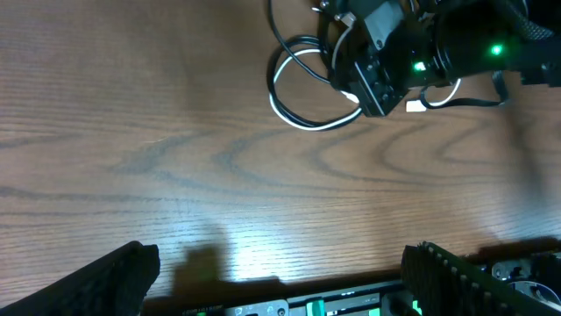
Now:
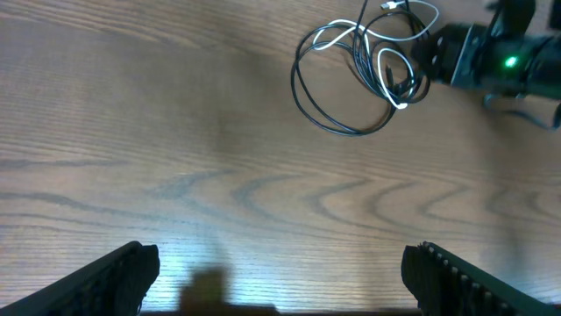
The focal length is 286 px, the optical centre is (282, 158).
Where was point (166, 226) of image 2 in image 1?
[140, 207]
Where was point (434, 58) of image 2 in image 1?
moved
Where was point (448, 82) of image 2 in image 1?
moved
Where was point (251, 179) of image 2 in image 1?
[234, 139]
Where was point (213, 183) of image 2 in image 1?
[189, 150]
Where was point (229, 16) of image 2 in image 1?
out of view
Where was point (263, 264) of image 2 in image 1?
[260, 235]
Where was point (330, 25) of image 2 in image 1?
out of view
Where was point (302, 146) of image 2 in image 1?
[293, 92]
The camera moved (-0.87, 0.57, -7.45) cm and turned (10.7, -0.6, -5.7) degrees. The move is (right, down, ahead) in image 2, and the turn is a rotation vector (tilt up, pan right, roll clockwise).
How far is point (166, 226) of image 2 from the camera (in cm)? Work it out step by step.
In image 1: (140, 207)
Lens distortion: small
Without the rotation = (140, 207) rotated by (-10.7, 0.6, 5.7) degrees = (130, 249)
Disparity in x = 130 - 166 = -36 px
Pixels from centre = 130 - 282 = -152 px
Depth = (focal length * move right - pixels from centre * move ahead) / disparity = (286 * (-0.87) - (-152) * (-7.45)) / (-36) = (-248.82 - 1132.4) / (-36) = -1381.22 / (-36) = 38.4 cm
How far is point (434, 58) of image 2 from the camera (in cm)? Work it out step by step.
In image 1: it moved, so can't triangulate
Depth by eye ~ 34.6 cm
